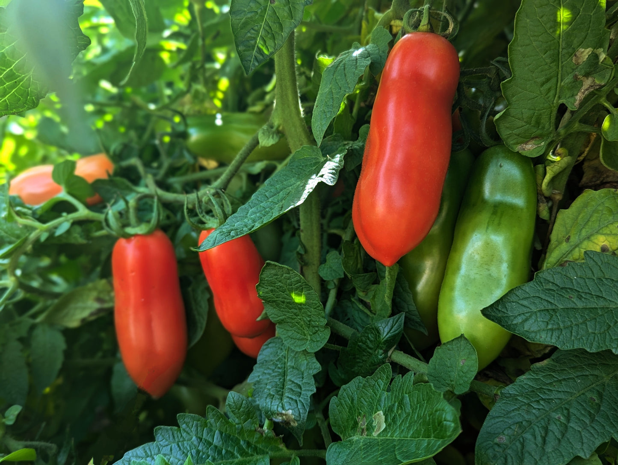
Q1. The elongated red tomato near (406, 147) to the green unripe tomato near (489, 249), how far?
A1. Just about 7.1 cm.

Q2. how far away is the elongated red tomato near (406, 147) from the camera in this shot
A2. It's roughly 34.3 cm from the lens.

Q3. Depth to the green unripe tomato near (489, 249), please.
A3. It's roughly 36.2 cm from the lens.

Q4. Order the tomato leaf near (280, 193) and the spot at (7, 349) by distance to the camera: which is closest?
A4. The tomato leaf near (280, 193) is in front.

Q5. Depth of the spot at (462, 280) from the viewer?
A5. Roughly 36.5 cm from the viewpoint.

